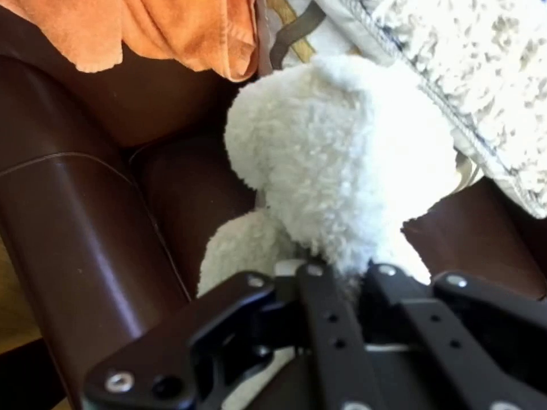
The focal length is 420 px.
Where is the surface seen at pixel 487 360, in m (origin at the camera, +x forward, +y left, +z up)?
(0.084, -0.041, -0.030)

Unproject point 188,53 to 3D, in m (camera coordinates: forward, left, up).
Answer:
(0.463, 0.095, 0.170)

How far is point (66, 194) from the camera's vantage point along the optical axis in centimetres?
47.0

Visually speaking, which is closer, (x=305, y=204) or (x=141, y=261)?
(x=305, y=204)

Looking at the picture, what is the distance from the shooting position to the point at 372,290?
0.122 m

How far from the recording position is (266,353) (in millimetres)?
123

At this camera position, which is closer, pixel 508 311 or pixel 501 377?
pixel 501 377

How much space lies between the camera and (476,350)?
3.48 inches

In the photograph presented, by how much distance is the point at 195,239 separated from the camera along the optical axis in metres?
0.651

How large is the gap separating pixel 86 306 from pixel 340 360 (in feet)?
1.409

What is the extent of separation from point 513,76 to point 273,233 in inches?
14.81

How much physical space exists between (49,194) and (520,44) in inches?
19.87

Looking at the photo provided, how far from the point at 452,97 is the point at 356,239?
32.2 cm

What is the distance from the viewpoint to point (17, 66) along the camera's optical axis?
19.10 inches

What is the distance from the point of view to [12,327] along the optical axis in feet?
3.425

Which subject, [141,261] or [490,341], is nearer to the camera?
[490,341]

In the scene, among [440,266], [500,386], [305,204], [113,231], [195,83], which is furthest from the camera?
[440,266]

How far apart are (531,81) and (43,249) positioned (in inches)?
20.91

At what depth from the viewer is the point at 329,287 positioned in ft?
0.383

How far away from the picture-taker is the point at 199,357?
0.307ft

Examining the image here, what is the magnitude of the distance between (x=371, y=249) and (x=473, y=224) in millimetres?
704

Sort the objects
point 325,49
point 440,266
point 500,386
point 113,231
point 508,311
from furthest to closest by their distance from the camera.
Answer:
1. point 440,266
2. point 113,231
3. point 325,49
4. point 508,311
5. point 500,386

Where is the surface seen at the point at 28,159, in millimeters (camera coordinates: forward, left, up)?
(461, 280, 52)
